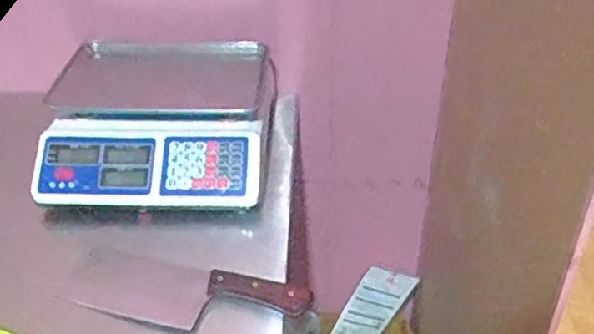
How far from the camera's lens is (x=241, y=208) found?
0.846 m

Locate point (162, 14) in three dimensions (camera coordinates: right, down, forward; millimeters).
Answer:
(-234, -264, 1102)

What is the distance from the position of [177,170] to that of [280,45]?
1.252ft

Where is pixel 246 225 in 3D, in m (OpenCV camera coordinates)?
(-0.067, 0.078, 0.845)

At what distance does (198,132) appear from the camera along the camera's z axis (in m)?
0.890

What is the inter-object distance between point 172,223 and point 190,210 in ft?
0.097

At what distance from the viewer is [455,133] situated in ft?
2.862

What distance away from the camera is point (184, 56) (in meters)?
1.030

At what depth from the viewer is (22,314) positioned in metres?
0.747

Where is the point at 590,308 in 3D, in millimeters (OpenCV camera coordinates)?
(834, 402, 1804)

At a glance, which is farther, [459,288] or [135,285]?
[459,288]

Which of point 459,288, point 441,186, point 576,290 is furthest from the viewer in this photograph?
point 576,290

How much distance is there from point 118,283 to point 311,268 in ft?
2.122

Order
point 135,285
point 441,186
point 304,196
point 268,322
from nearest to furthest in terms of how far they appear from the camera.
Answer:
point 268,322 → point 135,285 → point 441,186 → point 304,196

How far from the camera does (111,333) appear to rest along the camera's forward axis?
70.9cm

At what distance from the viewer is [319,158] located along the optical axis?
4.078ft

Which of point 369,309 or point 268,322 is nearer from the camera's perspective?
point 268,322

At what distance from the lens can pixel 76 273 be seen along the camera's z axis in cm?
78.7

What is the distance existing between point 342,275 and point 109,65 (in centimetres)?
64.4

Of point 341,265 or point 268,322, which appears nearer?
point 268,322

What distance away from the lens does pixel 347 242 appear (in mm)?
1314

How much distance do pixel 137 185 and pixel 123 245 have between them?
83mm

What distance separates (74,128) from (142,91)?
17.4cm
